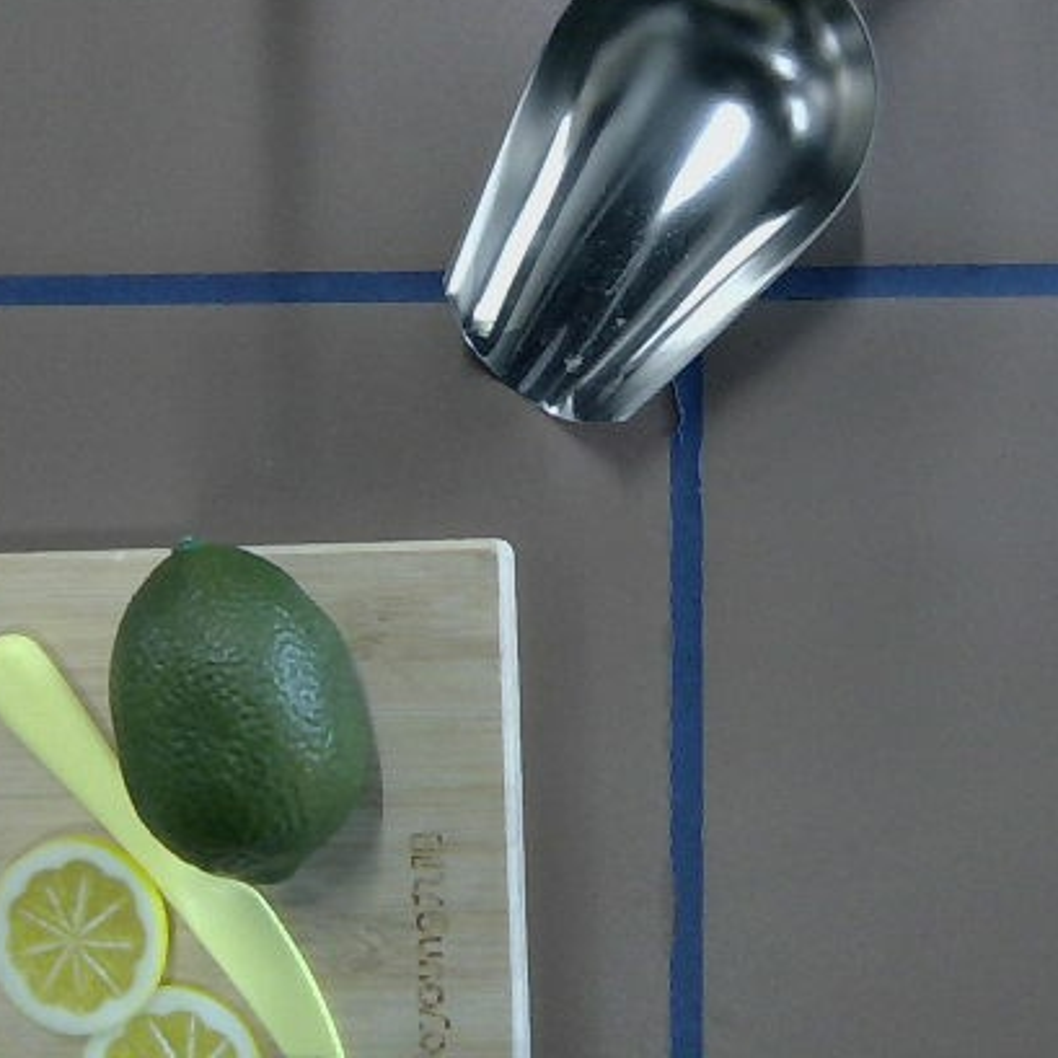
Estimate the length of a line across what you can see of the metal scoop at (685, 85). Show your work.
True size ~ 9.5 cm
Edges: (560, 23), (856, 171)
Apparent size = sqrt((856 - 560)**2 + (171 - 23)**2) = 331 px
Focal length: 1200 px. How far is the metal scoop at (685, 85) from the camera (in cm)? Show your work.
Distance = focal length * true size / apparent size = 1200 * 9.5 / 331 = 34.4 cm
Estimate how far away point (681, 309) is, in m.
0.353
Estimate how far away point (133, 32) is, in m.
0.395
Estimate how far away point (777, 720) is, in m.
0.368
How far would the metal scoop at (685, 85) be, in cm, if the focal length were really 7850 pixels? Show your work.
Distance = focal length * true size / apparent size = 7850 * 9.5 / 331 = 225.3 cm
